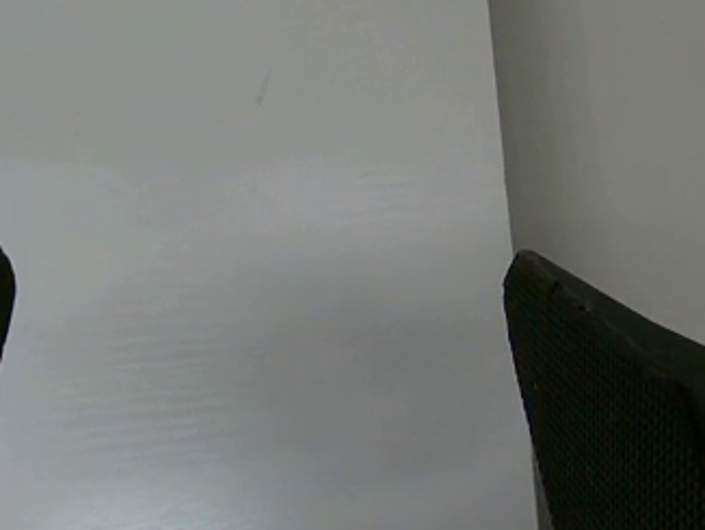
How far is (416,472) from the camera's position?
38.3 centimetres

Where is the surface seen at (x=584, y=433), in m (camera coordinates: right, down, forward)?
(0.029, 0.021, 0.114)

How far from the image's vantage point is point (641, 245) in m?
0.380

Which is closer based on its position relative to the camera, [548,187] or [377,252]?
[377,252]

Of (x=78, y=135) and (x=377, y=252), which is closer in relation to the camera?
(x=78, y=135)

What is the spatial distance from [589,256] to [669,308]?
1.98 inches

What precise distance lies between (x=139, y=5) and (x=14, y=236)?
10.4 cm

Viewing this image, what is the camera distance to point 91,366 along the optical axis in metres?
0.322

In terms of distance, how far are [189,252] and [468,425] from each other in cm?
14.9

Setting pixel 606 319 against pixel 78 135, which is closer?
pixel 606 319

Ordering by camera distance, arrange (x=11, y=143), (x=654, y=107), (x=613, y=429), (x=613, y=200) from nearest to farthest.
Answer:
1. (x=613, y=429)
2. (x=11, y=143)
3. (x=654, y=107)
4. (x=613, y=200)

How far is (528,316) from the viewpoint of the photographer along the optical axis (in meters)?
0.137

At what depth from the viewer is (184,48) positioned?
337mm

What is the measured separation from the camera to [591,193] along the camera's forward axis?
0.404m

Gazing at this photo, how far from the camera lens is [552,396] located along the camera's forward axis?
4.99 inches

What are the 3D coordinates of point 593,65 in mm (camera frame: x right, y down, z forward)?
(112, -93, 394)

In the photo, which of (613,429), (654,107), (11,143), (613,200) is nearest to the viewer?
(613,429)

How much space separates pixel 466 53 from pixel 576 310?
29.9 centimetres

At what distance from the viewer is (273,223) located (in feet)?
1.161

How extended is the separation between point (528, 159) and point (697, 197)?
0.283ft

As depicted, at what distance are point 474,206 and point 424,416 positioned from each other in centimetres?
9.6

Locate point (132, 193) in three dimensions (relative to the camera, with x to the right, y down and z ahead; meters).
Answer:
(-0.086, -0.028, 0.328)

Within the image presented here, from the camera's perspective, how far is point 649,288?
0.379 metres
